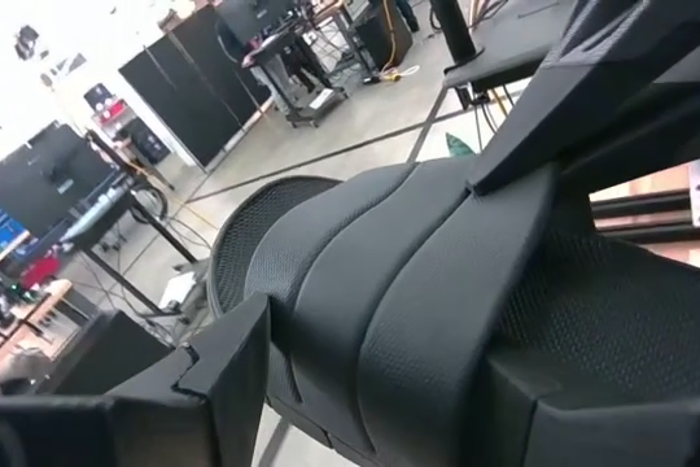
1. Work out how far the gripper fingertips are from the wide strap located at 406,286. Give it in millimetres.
27 millimetres
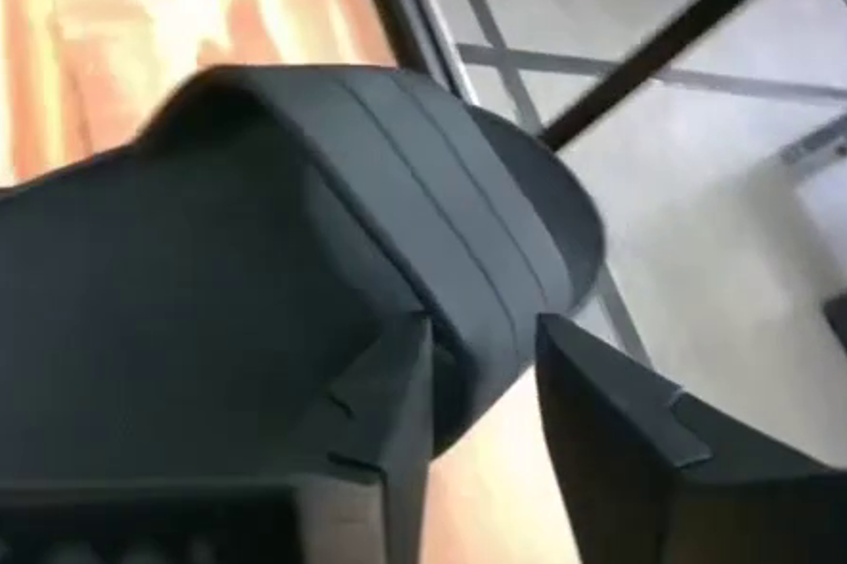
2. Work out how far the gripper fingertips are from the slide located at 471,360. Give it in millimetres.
18 millimetres
